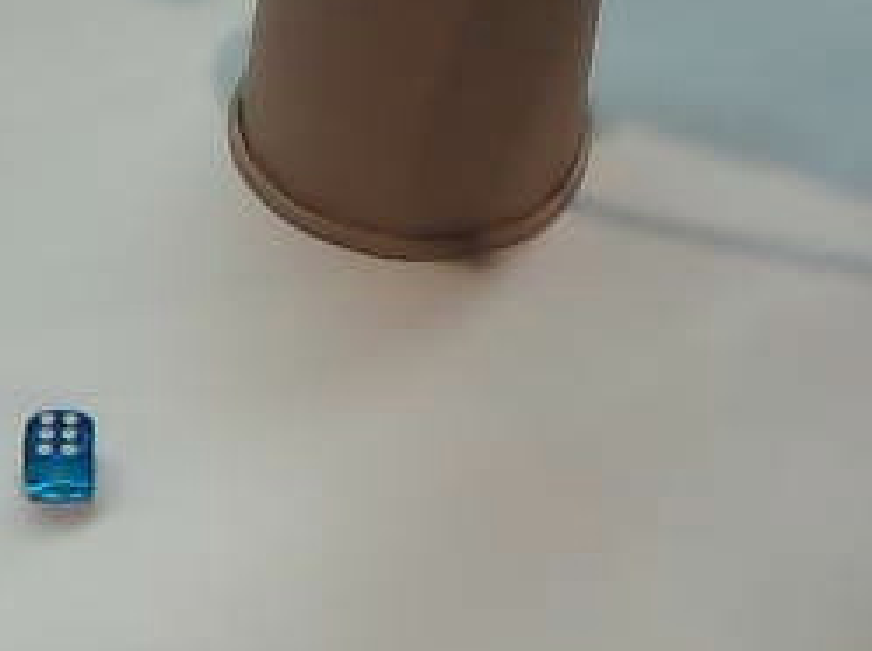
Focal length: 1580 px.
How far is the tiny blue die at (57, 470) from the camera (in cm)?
26.9
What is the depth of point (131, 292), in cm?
29.7
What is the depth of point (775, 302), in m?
0.30
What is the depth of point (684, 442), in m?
0.28
